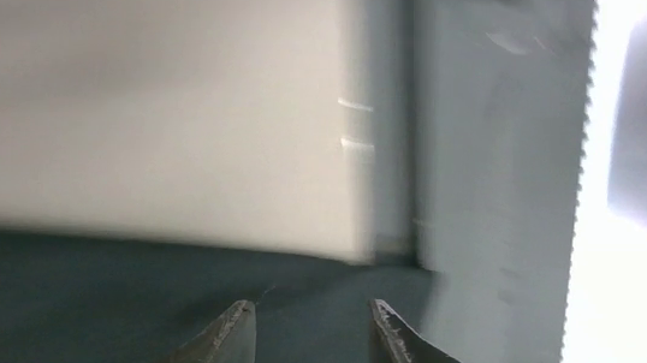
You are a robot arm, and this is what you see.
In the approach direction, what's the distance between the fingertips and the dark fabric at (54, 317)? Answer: around 2.2 in
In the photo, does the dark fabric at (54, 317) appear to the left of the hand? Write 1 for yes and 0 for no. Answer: 1
